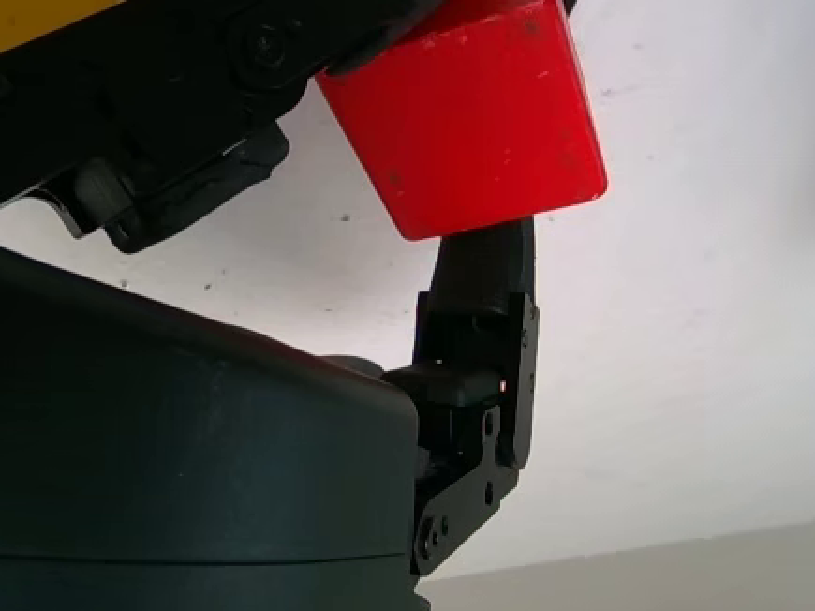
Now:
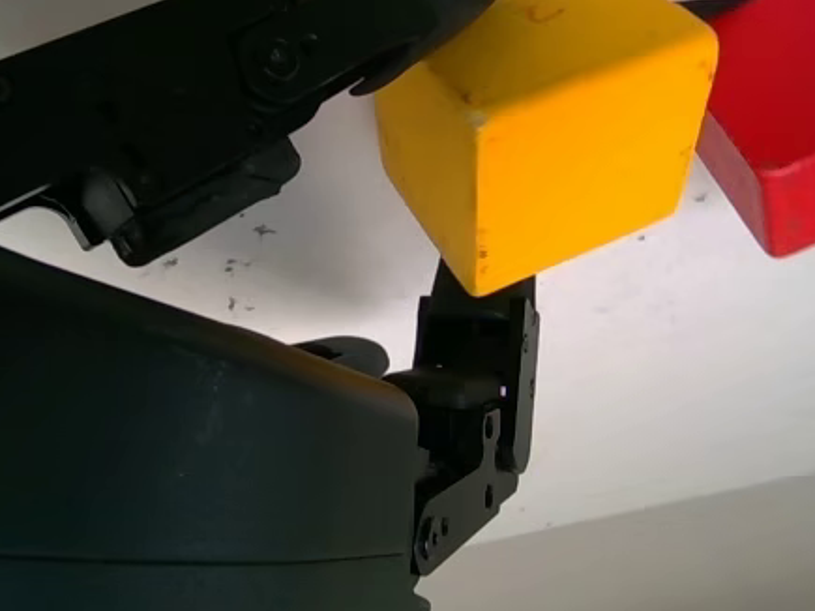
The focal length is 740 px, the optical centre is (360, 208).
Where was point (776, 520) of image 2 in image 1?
[588, 597]
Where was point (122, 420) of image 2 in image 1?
on the gripper
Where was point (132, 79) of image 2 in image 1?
on the gripper
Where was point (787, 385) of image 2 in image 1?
[566, 434]
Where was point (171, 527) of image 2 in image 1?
on the gripper
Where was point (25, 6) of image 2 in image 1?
out of view
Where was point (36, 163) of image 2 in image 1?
on the gripper
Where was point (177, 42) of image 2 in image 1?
on the gripper
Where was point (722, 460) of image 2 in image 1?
[520, 523]
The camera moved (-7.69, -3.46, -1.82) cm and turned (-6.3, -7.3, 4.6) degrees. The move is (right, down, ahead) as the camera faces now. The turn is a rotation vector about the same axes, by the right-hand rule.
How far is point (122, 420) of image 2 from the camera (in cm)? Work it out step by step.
Same point in image 1: it moves with the camera, so can't triangulate
Depth ≈ 6.1 cm
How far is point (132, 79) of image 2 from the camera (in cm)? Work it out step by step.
Same point in image 1: it moves with the camera, so can't triangulate
Depth ≈ 8.1 cm
